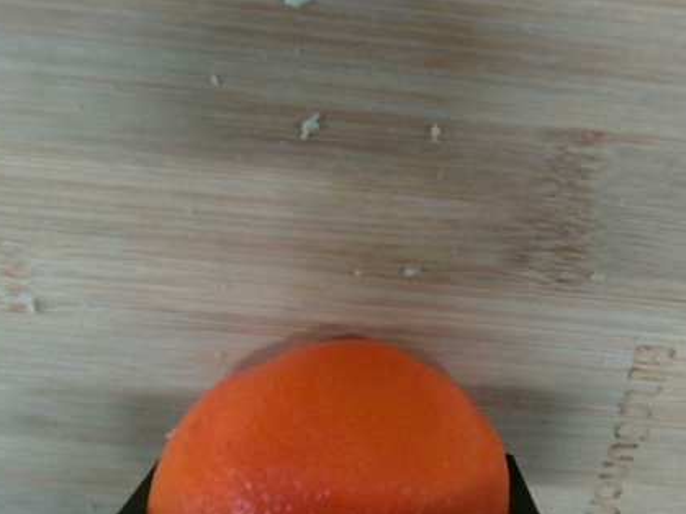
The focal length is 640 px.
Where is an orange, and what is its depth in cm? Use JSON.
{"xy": [329, 490], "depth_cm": 10.8}
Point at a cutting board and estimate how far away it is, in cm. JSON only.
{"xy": [552, 184], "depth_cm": 13.3}
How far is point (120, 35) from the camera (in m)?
0.121
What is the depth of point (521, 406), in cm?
15.7
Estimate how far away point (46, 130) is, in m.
0.129
